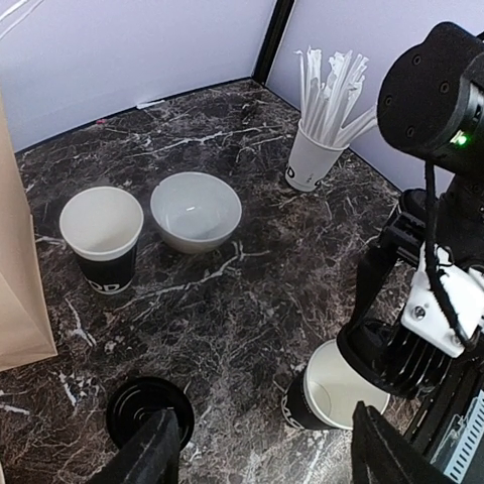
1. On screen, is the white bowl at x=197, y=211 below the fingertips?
No.
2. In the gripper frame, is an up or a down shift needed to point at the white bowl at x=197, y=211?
Move the gripper down.
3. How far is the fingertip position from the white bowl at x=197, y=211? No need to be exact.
0.41 metres from the fingertips.
